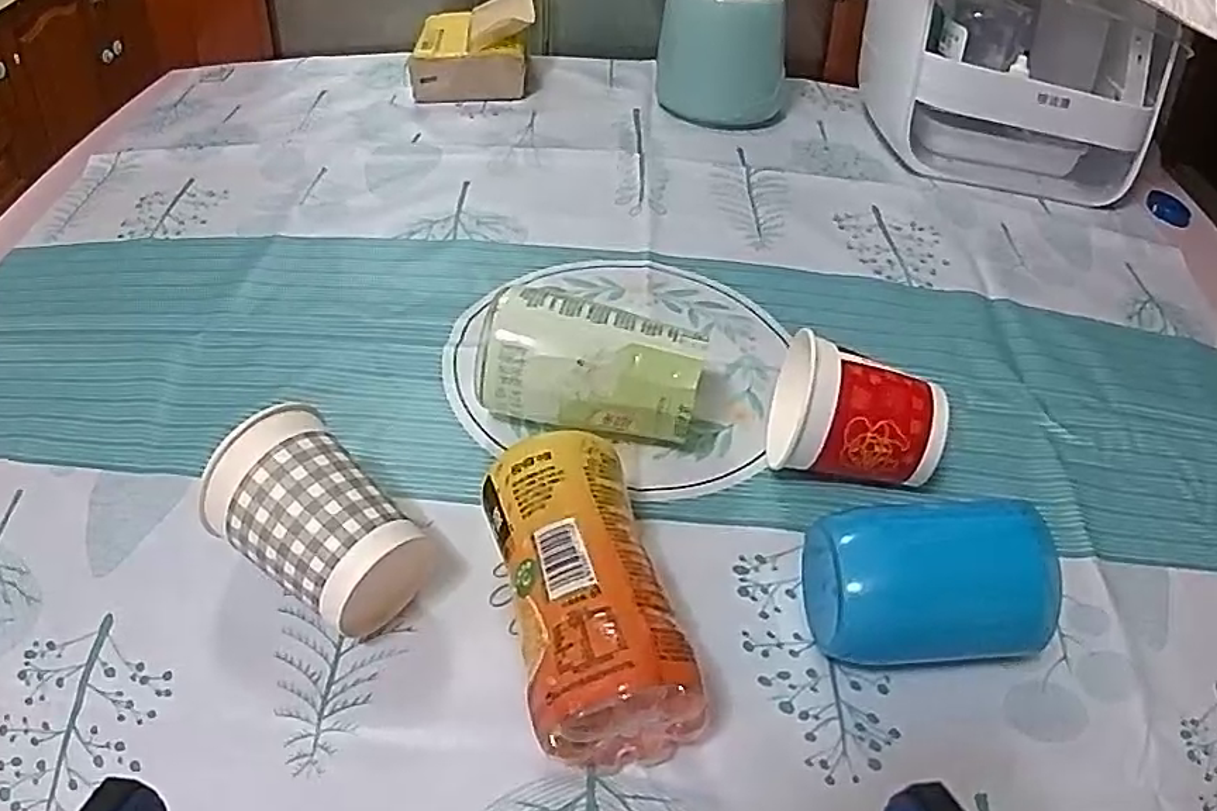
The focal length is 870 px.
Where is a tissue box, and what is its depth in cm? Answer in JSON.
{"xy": [473, 49], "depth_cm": 70.6}
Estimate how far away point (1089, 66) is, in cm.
55.3
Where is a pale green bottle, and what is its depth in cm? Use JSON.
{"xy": [593, 359], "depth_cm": 41.1}
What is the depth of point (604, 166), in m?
0.646
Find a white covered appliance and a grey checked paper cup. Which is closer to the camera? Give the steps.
White covered appliance: at (1023, 42), depth ~ 54.6 cm
Grey checked paper cup: at (314, 518), depth ~ 34.4 cm
Compare the depths: 34.4 < 54.6
Closer: grey checked paper cup
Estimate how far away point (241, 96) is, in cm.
77.6
